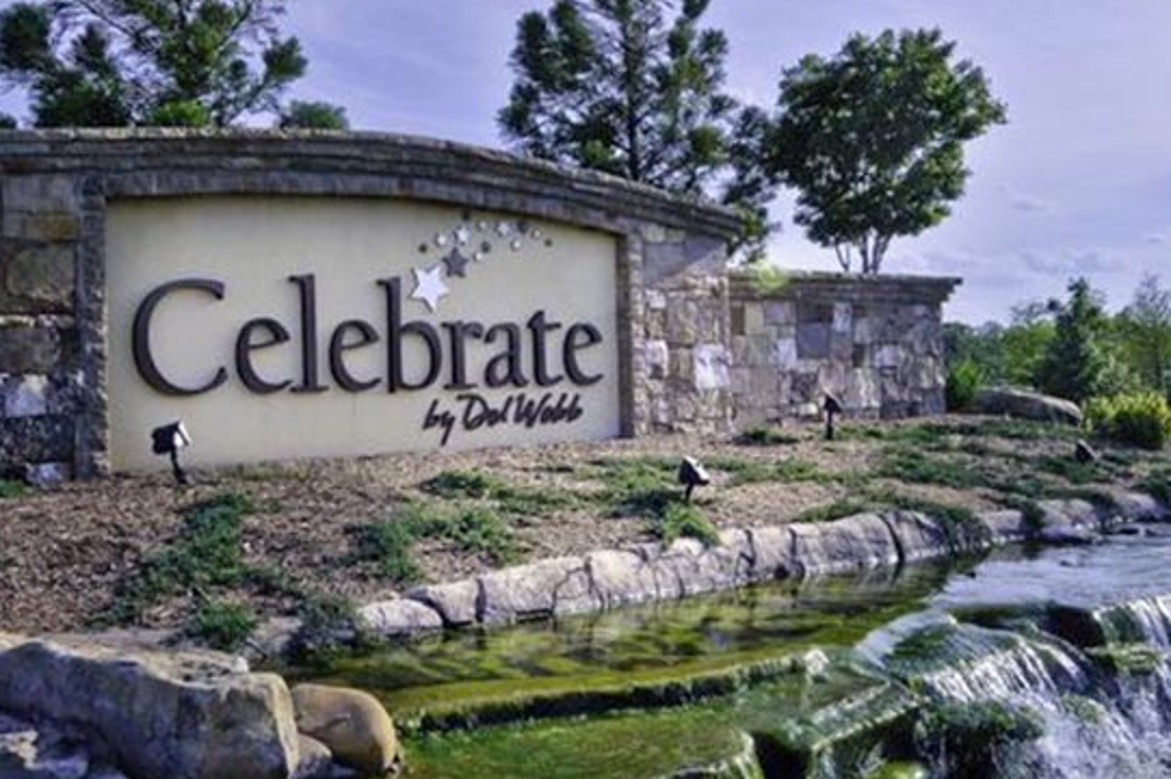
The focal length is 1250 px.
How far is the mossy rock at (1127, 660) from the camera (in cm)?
535.2
